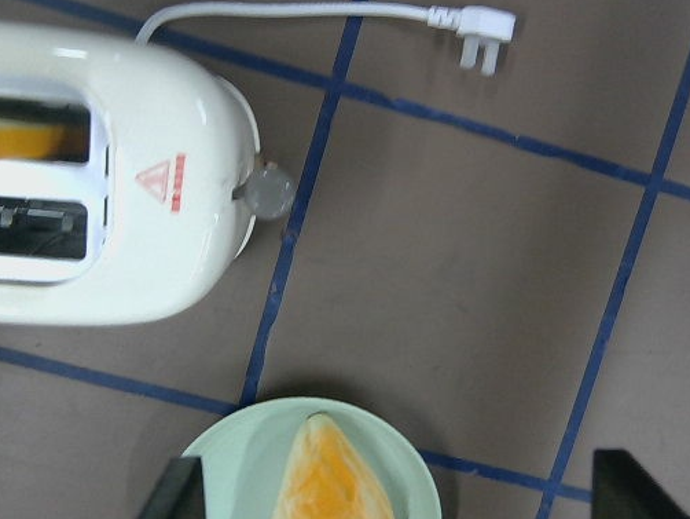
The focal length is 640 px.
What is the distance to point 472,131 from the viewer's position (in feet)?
1.43

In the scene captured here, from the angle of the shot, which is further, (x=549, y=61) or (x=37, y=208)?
(x=549, y=61)

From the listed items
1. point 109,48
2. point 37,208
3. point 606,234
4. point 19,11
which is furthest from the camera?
point 606,234

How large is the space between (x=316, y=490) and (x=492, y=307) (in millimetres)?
174

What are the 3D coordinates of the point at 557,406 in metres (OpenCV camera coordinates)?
(0.157, 0.109, 0.474)

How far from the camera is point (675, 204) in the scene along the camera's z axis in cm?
45.5

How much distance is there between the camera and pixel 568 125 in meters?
0.44

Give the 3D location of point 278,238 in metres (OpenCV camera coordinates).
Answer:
(-0.046, -0.014, 0.439)

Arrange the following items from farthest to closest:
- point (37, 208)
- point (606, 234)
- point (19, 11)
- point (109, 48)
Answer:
point (606, 234) → point (19, 11) → point (37, 208) → point (109, 48)

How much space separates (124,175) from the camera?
10.52 inches

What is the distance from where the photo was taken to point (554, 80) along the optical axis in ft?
1.42

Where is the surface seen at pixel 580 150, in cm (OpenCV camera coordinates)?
(16.6, -7.7, 44.3)

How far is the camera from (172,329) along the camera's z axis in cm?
44.4

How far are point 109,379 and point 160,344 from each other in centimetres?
4.3

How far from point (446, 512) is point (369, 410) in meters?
0.10

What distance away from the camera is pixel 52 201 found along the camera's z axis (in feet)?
0.92

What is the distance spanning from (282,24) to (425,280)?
200 mm

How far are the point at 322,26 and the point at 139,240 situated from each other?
21.8cm

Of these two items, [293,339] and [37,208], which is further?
[293,339]

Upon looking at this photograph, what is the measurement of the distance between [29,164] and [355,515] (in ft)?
0.98

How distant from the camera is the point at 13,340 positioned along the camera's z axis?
438 mm

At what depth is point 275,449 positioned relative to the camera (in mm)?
459

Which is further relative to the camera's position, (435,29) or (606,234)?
(606,234)
